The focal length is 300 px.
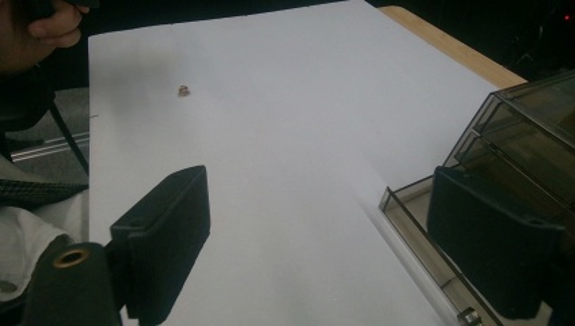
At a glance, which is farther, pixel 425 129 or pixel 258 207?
pixel 425 129

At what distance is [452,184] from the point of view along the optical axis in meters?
0.08

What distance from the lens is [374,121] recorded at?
342 mm

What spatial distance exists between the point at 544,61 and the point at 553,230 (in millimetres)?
2213

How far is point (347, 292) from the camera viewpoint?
8.34 inches

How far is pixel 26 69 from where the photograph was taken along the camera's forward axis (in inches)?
14.16

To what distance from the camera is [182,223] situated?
77 mm

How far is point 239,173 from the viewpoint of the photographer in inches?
11.15

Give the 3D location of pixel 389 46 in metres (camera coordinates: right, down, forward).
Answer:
(0.166, -0.187, 0.470)

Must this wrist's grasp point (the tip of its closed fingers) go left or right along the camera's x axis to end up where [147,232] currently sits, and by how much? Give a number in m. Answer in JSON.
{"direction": "left", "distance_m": 0.039}

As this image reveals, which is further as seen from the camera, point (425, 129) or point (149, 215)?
point (425, 129)

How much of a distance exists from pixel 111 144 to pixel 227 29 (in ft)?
0.95

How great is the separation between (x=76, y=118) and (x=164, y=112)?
130.8cm

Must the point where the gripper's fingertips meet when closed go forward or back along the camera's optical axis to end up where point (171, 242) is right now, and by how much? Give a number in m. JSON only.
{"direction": "back", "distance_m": 0.041}

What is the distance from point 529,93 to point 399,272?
0.526ft

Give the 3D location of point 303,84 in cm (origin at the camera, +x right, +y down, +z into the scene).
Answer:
(2.2, -10.4, 38.8)

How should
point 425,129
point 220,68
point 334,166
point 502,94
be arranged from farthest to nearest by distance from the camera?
point 220,68
point 425,129
point 334,166
point 502,94

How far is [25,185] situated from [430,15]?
159.9 centimetres

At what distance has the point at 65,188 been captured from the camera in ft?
1.20

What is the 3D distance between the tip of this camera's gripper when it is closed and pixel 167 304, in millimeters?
62

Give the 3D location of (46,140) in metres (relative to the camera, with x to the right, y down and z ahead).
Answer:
(-1.010, -0.098, 1.230)

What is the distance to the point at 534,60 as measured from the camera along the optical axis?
1.65 meters

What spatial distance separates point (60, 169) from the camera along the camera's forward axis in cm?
113.0

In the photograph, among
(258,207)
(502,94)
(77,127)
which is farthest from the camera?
(77,127)

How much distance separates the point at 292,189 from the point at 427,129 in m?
0.18

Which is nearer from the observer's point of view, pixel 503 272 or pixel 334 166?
pixel 503 272

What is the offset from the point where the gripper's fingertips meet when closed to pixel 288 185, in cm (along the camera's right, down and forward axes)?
(-0.7, 1.2, 16.3)
